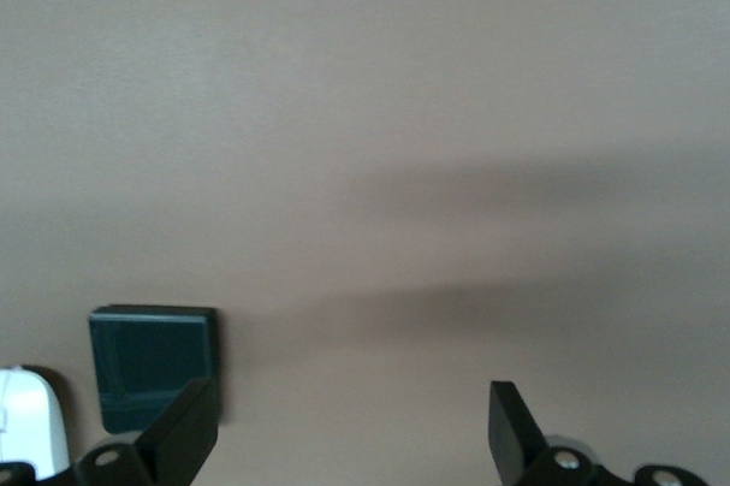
### With 12 o'clock as straight ahead, which is closer to the direction of the phone located at [154, 363] for a viewer at the camera looking where it looks: 9 o'clock or 3 o'clock?
9 o'clock.

### To close the gap between the mouse located at [29, 426] and the phone located at [154, 363] by moving only the mouse located at [29, 426], which way should the arm slide it in the image, left or right?
Right.

### If the image gets a direction arrow showing which way the mouse located at [29, 426] must move to reach the gripper, does it point right or left?
Right.

